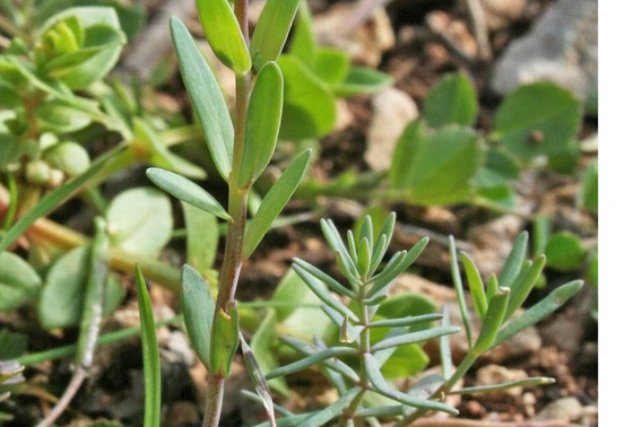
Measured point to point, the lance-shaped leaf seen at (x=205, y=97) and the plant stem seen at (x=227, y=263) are twenty-six millimetres apart.
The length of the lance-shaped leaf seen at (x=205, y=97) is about twenty-six millimetres.
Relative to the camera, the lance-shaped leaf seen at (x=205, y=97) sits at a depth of two hundred sixty-eight millimetres.
